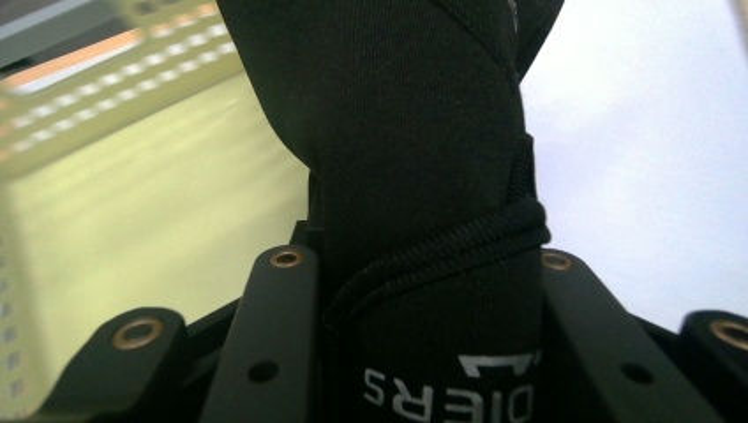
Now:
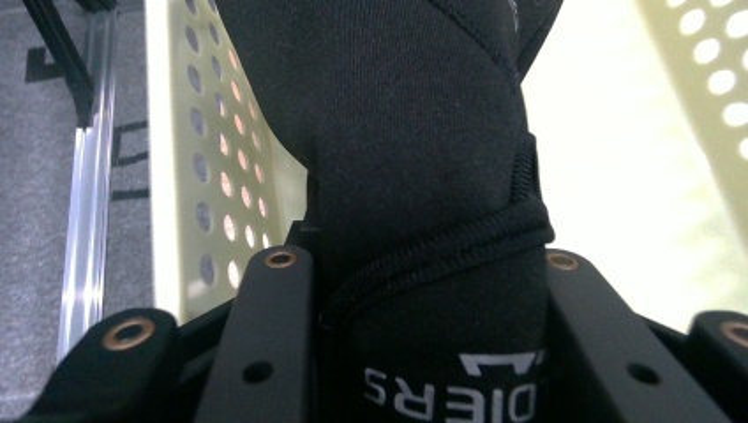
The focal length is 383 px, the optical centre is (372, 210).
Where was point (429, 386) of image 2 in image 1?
moved
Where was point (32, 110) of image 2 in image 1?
out of view
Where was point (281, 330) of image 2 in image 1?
on the gripper
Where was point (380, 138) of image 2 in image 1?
moved
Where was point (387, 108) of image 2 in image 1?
moved
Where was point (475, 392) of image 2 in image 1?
moved
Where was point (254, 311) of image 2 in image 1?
on the gripper
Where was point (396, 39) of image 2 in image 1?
moved
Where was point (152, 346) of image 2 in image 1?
on the gripper
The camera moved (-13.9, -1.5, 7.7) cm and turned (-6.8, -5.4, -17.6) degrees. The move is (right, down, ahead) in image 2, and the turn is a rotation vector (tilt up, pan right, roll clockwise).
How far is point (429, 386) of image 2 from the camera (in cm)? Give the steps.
In image 1: it moved, so can't triangulate
Depth by eye: about 6.2 cm
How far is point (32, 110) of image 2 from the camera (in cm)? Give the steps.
In image 1: out of view, so can't triangulate
Depth by eye: about 94.7 cm
